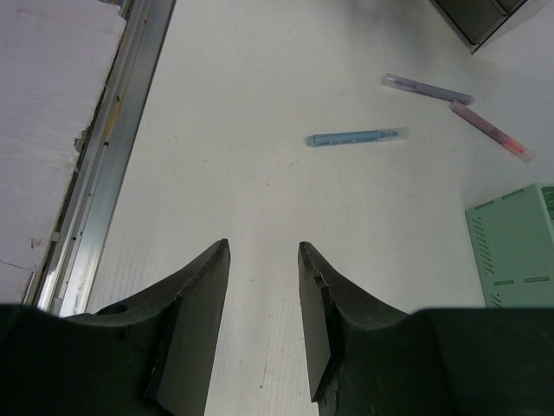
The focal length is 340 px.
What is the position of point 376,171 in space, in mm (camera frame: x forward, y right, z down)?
(369, 108, -46)

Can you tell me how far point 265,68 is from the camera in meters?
0.378

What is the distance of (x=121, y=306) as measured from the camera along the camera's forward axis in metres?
0.080

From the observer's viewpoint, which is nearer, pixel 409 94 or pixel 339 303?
pixel 339 303

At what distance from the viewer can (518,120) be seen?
43.2cm

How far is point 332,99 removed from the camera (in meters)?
0.384

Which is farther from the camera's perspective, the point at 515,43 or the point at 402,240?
the point at 515,43

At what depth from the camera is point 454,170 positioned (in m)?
0.390

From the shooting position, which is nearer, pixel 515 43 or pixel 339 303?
pixel 339 303

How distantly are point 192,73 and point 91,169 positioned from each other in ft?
0.470

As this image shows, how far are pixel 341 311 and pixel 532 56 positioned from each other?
1.894ft

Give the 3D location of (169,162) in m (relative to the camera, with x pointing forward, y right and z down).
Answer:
(0.326, -0.104, -0.049)

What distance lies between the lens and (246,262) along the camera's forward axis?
0.314m

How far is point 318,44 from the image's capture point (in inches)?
15.86

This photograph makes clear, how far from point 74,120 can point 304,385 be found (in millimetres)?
321

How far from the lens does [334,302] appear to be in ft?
0.275

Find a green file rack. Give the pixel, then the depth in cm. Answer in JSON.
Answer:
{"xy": [519, 251], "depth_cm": 31.1}

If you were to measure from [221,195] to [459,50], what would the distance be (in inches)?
14.80
